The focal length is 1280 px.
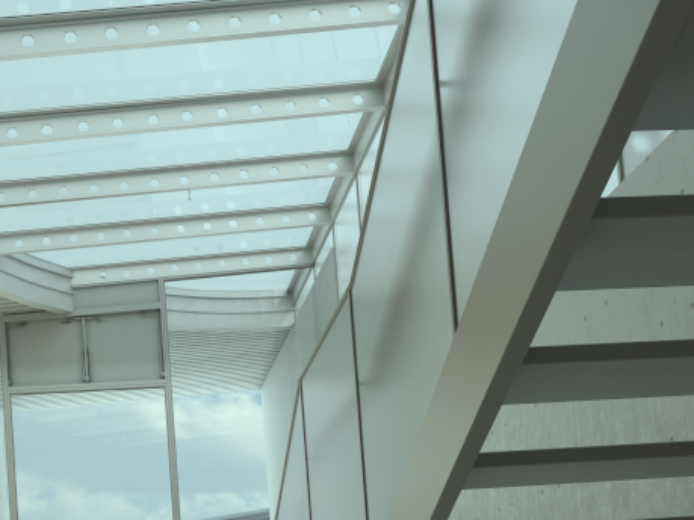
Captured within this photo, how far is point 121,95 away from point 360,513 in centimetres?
749

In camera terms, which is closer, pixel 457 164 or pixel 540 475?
pixel 457 164

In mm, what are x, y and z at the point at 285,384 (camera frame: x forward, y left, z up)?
(16313, 778, -1565)

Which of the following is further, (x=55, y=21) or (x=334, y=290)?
(x=334, y=290)

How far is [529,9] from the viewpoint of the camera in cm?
255

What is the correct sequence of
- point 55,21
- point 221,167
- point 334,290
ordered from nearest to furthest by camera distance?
point 55,21 → point 221,167 → point 334,290

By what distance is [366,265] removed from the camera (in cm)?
427

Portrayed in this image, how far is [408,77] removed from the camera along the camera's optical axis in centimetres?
359

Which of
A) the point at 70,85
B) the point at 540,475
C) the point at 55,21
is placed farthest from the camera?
the point at 70,85

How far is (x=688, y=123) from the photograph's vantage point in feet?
8.04

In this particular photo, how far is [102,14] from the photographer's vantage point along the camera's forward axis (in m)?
9.88

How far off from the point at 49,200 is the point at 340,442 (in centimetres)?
869

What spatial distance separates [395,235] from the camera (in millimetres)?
3800

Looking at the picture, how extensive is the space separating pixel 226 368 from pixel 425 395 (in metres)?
13.0

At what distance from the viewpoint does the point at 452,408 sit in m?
3.07

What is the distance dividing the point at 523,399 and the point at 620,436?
317 centimetres

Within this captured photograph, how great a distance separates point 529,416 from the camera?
768 cm

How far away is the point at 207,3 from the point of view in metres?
10.0

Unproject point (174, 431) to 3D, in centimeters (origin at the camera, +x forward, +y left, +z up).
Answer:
(1592, 214, -211)

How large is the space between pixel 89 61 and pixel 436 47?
774cm

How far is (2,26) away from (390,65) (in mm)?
3372

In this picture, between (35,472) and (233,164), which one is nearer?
(233,164)

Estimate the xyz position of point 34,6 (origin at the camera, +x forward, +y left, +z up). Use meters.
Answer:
(9.62, 2.20, 1.71)
